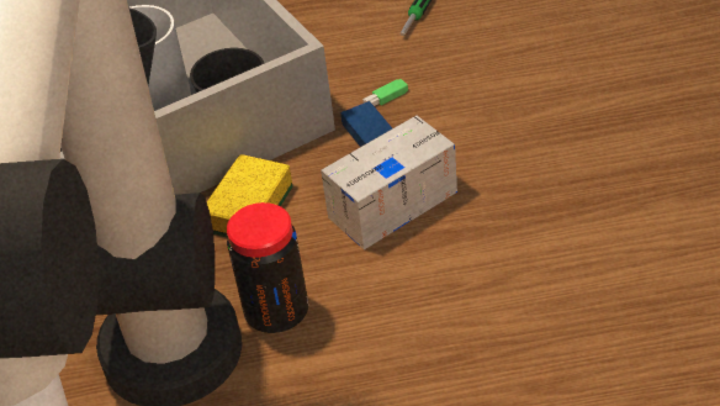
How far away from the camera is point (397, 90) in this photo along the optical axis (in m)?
1.435

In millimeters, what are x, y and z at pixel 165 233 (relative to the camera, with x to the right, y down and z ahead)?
(-164, 26, 1052)

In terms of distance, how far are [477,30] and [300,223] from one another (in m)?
0.380

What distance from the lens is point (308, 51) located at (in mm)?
1323

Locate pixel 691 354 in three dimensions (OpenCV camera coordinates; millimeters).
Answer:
(308, 141, 1140)

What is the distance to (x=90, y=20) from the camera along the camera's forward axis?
90.3 cm

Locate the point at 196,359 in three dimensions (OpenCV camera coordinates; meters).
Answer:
(-0.150, 0.144, 1.145)

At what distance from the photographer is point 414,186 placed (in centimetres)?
126.9

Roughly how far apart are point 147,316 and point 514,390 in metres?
0.339

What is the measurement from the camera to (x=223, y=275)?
4.152 feet

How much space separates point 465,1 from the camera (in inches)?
61.68

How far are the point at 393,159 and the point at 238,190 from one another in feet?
0.561

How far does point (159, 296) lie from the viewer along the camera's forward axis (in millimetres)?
1063

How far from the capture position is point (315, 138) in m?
1.403

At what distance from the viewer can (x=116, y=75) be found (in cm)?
94.2
